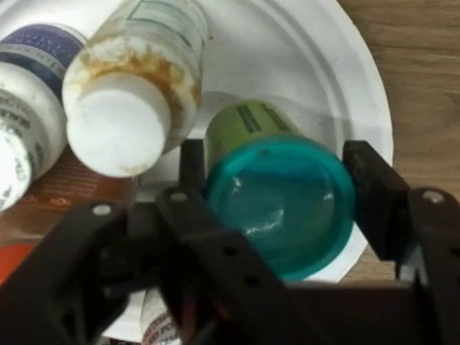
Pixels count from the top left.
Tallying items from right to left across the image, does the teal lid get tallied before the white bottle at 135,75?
yes
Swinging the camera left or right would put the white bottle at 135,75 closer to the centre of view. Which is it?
left
